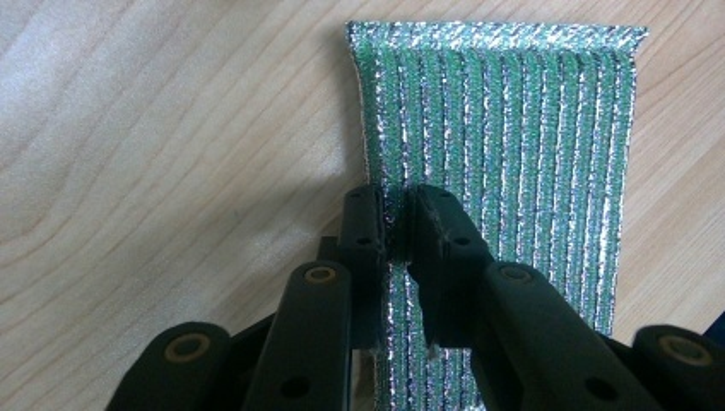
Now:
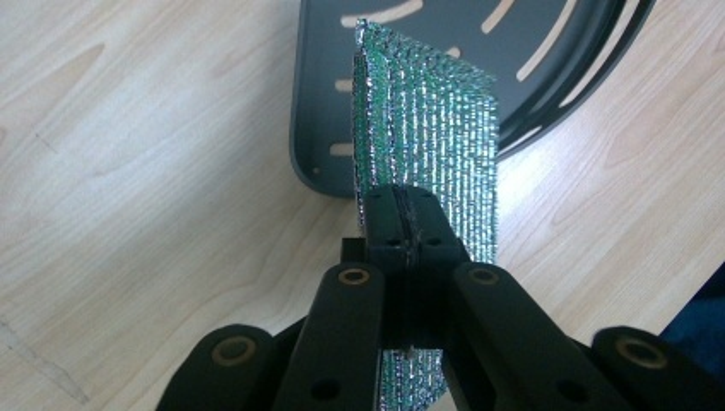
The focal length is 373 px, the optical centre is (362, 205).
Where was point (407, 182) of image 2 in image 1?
moved
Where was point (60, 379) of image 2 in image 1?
out of view
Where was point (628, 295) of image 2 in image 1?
[711, 236]
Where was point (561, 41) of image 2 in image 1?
out of view
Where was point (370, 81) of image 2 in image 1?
moved
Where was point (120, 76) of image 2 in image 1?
out of view
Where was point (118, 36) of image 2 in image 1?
out of view
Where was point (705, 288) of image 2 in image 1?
out of view
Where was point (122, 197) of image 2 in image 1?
out of view
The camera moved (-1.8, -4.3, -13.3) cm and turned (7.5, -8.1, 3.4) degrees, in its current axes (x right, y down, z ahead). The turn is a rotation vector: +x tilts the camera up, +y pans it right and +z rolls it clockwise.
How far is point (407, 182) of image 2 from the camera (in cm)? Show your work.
Match in image 1: it moved, so can't triangulate
Depth ≈ 13.5 cm
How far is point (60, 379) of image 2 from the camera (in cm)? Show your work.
Match in image 1: out of view, so can't triangulate
Depth ≈ 21.7 cm
